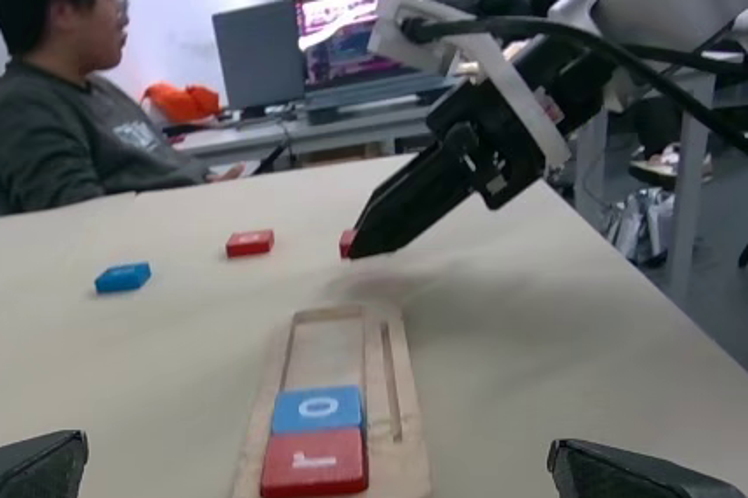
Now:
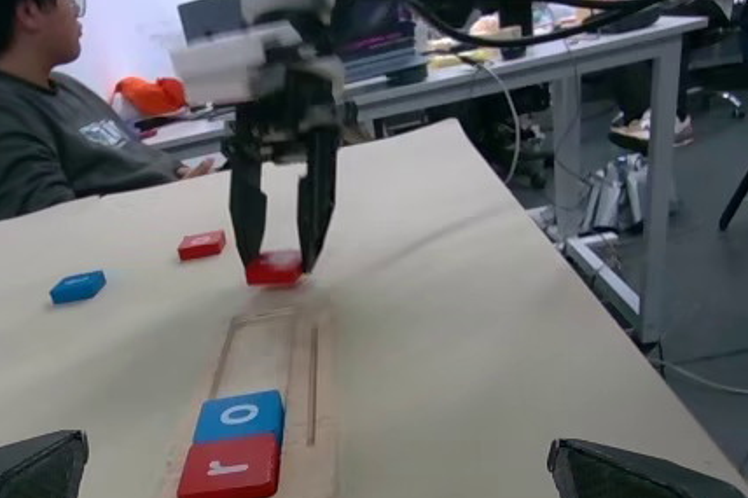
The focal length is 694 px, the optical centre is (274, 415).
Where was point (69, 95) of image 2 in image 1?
[102, 95]
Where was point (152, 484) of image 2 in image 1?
[225, 475]
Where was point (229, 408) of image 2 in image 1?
[306, 400]
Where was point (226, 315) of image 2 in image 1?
[286, 311]
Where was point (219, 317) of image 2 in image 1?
[277, 312]
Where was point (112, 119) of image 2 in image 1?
[144, 122]
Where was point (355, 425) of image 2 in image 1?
[439, 425]
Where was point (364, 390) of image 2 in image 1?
[444, 390]
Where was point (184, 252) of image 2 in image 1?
[232, 249]
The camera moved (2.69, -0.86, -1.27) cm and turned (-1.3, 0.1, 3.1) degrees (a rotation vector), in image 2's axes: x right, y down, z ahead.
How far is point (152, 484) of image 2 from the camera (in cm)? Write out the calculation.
Same point in image 1: (225, 475)
Lens distortion: small
Without the rotation = (225, 475) rotated by (1.3, -0.1, -3.1) degrees = (227, 462)
Disparity in x = 227 - 152 = 75 px
Pixels from centre = 227 - 274 = -47 px
Depth = (focal length * move right - pixels from centre * move ahead) / disparity = (694 * 2.69 - (-47) * (-1.27)) / 75 = (1866.86 - 59.69) / 75 = 1807.17 / 75 = 24.1 cm
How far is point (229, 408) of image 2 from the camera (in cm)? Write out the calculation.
Same point in image 1: (306, 400)
Lens distortion: small
Without the rotation = (306, 400) rotated by (1.3, -0.1, -3.1) degrees = (304, 383)
Disparity in x = 304 - 229 = 75 px
Pixels from centre = 304 - 274 = 30 px
Depth = (focal length * move right - pixels from centre * move ahead) / disparity = (694 * 2.69 - 30 * (-1.27)) / 75 = (1866.86 - (-38.1)) / 75 = 1904.96 / 75 = 25.4 cm
